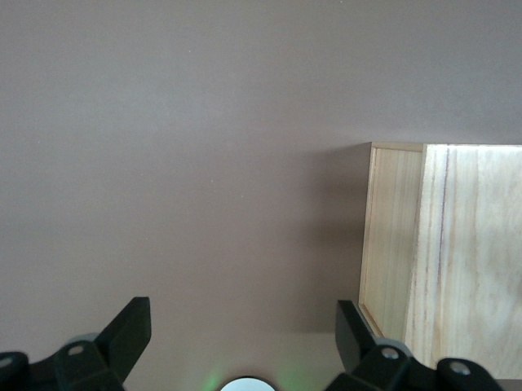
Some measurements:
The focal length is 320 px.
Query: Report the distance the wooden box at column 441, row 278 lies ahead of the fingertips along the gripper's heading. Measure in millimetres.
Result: 268 millimetres
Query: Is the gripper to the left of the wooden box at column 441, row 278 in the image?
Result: yes
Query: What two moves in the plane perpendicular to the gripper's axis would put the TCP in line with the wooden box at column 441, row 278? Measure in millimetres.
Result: 258 millimetres to the right / 73 millimetres down
